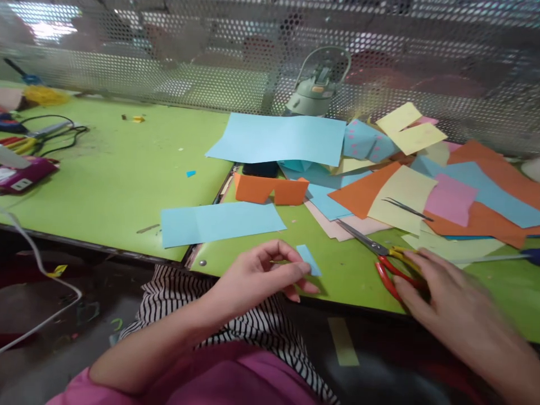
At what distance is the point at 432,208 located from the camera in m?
0.425

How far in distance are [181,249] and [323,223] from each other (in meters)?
0.243

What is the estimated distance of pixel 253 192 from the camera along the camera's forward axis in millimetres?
323

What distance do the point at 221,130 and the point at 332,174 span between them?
1.091 ft

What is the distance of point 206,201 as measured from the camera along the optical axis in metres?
0.313

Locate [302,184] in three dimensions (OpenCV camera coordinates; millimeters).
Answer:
(57, -43, 341)

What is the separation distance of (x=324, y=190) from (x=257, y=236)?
7.87 inches

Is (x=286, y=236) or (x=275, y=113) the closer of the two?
(x=286, y=236)

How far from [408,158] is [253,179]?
450 millimetres

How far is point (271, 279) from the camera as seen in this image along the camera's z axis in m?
0.170

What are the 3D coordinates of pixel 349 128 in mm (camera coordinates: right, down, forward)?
(175, -221, 438)

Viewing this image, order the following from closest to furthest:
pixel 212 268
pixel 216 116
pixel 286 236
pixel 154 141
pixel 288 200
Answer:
1. pixel 212 268
2. pixel 286 236
3. pixel 288 200
4. pixel 154 141
5. pixel 216 116

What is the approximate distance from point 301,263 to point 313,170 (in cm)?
30.6

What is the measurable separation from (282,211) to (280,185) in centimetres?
6.3

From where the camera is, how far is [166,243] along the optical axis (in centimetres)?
24.2

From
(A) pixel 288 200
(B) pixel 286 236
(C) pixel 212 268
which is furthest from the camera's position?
(A) pixel 288 200

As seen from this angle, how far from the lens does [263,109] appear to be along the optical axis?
544mm

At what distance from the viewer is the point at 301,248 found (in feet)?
0.648

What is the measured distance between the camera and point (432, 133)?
400 mm

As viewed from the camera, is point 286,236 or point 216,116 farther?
point 216,116

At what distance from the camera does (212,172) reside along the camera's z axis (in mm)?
365

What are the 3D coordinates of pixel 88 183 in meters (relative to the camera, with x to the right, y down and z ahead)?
(-0.345, -0.047, 0.284)

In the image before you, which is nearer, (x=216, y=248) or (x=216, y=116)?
(x=216, y=248)
